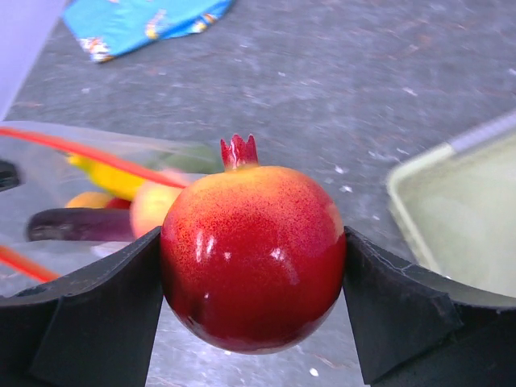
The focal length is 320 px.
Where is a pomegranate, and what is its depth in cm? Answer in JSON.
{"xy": [254, 258], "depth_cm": 10.2}
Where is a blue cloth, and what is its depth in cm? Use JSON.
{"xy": [137, 20], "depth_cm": 51.3}
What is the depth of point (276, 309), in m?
0.103
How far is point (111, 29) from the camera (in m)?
0.525
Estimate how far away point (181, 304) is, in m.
0.110
